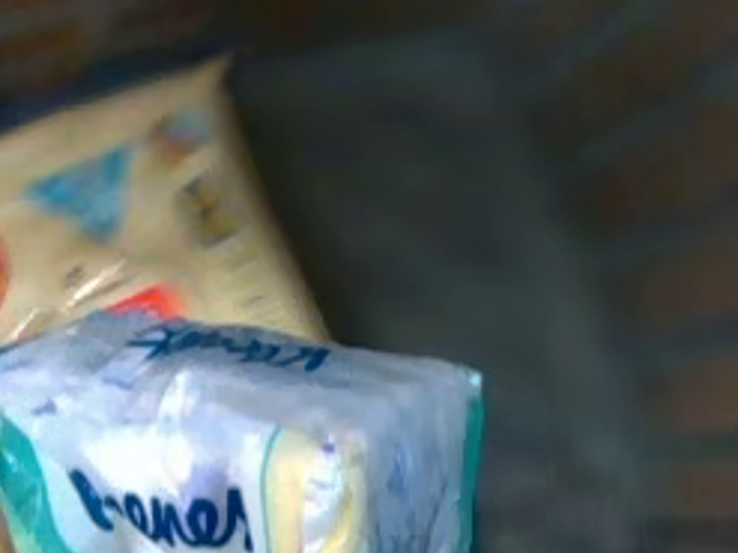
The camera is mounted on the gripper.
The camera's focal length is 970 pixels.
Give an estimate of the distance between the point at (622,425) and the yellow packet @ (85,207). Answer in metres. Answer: 0.195
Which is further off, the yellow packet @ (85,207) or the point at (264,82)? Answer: point at (264,82)
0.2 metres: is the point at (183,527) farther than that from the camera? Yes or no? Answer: no
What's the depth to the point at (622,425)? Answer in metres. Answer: 0.339
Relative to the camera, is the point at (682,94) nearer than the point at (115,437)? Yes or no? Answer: no
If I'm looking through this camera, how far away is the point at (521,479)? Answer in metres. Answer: 0.327
